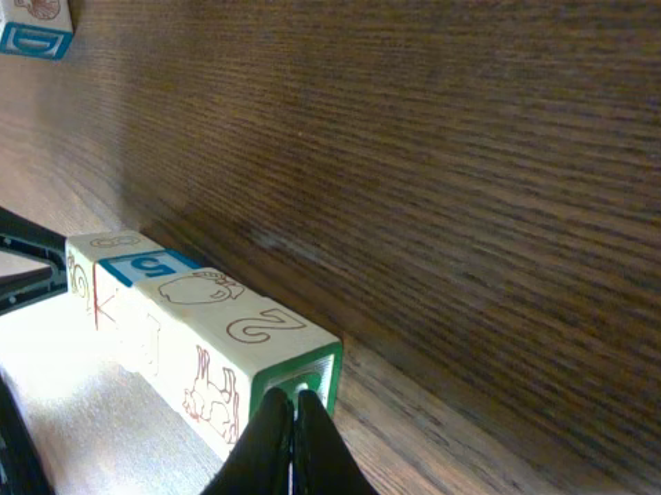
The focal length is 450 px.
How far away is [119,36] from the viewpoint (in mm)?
181

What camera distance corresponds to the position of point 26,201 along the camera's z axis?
324 mm

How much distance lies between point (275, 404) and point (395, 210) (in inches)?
1.89

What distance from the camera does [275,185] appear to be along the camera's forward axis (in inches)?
4.97

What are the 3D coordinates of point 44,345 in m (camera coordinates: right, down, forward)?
(-0.234, 0.080, 0.344)

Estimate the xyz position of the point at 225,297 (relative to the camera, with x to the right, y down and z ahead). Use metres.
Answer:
(-0.031, 0.015, 0.129)

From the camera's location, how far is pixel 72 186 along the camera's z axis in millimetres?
246

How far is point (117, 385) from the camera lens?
0.236 m

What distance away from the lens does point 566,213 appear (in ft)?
0.255

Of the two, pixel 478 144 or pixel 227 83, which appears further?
pixel 227 83

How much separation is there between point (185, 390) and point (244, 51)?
0.096m

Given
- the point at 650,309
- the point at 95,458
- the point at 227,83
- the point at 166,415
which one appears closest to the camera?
the point at 650,309

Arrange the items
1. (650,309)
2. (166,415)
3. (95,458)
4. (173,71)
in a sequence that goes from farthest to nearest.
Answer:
(95,458) > (166,415) > (173,71) > (650,309)

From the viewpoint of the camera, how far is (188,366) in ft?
0.365

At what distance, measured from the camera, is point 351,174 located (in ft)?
0.351

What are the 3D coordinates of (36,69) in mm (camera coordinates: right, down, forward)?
(-187, -113, 266)

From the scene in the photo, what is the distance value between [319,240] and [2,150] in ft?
1.263

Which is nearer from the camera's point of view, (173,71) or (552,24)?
(552,24)

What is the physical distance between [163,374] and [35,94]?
252mm

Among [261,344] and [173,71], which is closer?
[261,344]

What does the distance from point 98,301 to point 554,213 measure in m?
0.141

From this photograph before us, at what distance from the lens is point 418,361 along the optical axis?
0.101 meters

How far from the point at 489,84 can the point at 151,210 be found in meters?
0.143
